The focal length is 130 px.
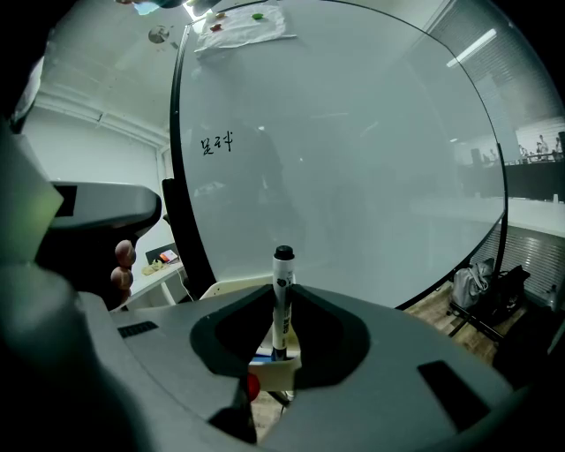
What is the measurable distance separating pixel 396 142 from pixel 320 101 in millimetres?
129

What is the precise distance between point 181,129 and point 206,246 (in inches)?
7.19

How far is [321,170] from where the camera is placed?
6.14 inches

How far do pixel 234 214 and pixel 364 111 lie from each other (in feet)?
0.769

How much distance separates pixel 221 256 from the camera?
0.568 feet

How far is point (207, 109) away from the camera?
0.143 meters

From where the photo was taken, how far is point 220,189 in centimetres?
16.0

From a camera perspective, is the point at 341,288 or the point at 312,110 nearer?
the point at 312,110

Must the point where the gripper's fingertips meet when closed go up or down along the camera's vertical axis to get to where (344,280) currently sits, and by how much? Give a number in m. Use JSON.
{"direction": "down", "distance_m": 0.030}

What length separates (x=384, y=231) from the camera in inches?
6.54

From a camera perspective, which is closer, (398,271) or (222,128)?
(222,128)

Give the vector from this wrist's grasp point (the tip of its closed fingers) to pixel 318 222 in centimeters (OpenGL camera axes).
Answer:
(5.0, 5.5, -5.9)

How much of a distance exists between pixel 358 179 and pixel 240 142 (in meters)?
0.160

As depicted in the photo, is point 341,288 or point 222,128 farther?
point 341,288

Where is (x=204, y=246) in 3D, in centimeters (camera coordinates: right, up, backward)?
(-11.2, -3.3, -17.1)

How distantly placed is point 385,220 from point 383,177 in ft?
0.200

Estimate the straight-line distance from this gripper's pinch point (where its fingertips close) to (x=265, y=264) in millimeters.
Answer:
70

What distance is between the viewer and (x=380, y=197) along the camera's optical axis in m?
0.159

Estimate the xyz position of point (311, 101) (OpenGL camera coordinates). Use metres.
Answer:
(0.037, 0.165, -0.142)

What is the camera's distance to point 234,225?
167 millimetres

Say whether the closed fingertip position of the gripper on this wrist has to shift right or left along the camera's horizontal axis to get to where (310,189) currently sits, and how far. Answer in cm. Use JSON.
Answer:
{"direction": "right", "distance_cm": 4.0}

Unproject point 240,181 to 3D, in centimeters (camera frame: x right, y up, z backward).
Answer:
(-5.4, 5.3, -15.9)

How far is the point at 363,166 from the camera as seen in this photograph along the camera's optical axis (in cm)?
15.4

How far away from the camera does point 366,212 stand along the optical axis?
16.3cm

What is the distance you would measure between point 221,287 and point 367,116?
0.326 metres
